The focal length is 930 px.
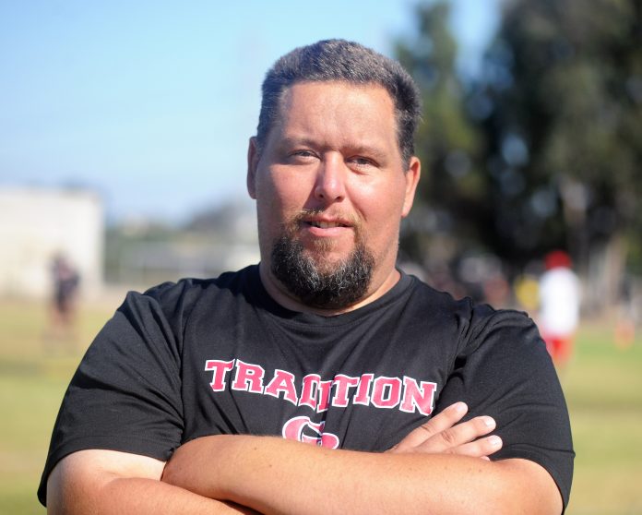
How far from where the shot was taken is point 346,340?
2475 millimetres

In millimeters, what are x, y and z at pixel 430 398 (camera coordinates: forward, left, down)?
(2398, -283, 364)

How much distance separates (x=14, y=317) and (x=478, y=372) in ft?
110

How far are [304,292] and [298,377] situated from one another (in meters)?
0.23

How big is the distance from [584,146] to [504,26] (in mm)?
7963

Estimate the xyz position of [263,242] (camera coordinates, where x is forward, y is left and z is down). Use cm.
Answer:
(257, 16, -4)

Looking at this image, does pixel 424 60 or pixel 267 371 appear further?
pixel 424 60

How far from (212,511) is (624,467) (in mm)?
7613

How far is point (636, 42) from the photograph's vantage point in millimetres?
40312

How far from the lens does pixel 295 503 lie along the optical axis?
2.12m

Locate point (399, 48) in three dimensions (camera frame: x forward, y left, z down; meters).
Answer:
(52.78, -4.49, -11.89)

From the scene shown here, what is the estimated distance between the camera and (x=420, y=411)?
2381mm

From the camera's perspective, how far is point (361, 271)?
2482 mm

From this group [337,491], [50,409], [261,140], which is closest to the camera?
[337,491]

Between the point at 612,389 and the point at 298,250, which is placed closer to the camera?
the point at 298,250

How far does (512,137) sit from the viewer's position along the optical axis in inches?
1815

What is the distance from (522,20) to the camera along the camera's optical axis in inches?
1665

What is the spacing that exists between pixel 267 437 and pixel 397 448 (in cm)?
32

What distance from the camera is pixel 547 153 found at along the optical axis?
136 ft

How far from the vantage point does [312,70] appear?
8.18 ft

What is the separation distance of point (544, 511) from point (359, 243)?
0.82 meters

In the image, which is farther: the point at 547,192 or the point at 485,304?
the point at 547,192

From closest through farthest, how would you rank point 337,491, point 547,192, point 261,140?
point 337,491 → point 261,140 → point 547,192
